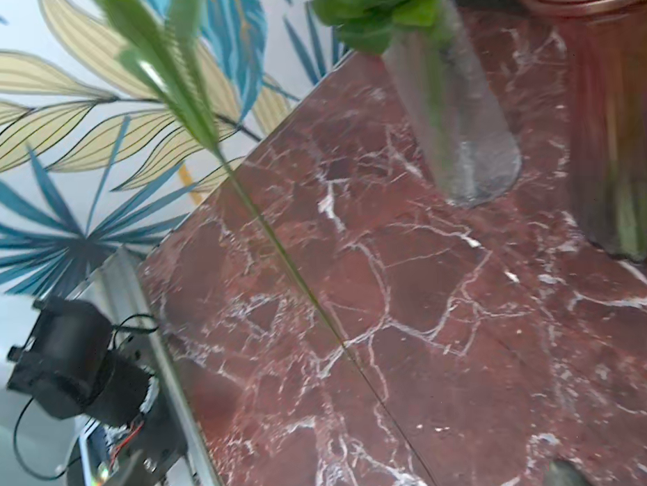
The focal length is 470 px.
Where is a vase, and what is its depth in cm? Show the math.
Pixel: (466, 140)
Edges: (408, 115), (487, 80)
Size in the image = √((487 - 408)² + (115 - 80)²) = 86 px
Physical size ≈ 7.1 cm
Depth = focal length × physical size / size in the image = 470 × 7.1 / 86 = 38.8 cm
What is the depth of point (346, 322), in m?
0.459
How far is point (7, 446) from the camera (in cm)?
60.6
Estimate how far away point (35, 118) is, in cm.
65.3
